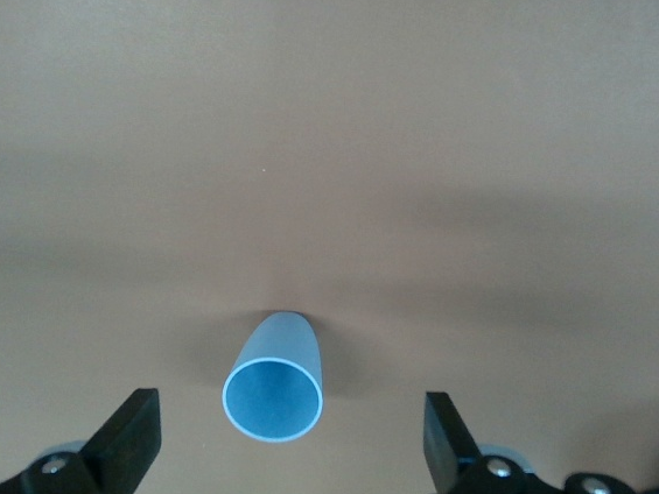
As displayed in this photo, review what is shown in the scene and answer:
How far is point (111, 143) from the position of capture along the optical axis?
39.2 centimetres

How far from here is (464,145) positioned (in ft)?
1.272

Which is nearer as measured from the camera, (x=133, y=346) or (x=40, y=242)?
(x=40, y=242)

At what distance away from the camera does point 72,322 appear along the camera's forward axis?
451mm

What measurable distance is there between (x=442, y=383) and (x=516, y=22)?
1.118 ft

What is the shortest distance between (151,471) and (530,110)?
0.542m

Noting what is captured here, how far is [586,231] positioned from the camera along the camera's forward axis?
0.411 metres

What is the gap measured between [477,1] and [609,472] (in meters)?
0.506

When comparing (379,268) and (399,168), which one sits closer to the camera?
(399,168)

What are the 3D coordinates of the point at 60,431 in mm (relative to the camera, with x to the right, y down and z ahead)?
(-298, 205, 496)

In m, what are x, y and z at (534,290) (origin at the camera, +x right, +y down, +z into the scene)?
(0.196, 0.042, 0.431)

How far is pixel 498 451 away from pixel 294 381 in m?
0.248

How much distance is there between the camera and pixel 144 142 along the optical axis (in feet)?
1.285

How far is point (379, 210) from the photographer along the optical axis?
1.338 feet

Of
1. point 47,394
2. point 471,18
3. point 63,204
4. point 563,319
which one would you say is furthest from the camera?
point 47,394

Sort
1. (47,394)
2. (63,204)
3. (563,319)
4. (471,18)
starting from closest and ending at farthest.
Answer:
(471,18) → (63,204) → (563,319) → (47,394)

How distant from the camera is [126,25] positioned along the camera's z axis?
0.361 m

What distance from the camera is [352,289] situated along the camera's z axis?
434 millimetres

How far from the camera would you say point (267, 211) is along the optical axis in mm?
410

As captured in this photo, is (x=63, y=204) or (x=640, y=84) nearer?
(x=640, y=84)

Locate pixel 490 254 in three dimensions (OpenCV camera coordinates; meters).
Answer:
(0.150, 0.007, 0.420)

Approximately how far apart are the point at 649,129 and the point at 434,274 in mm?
219

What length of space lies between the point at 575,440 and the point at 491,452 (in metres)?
0.090
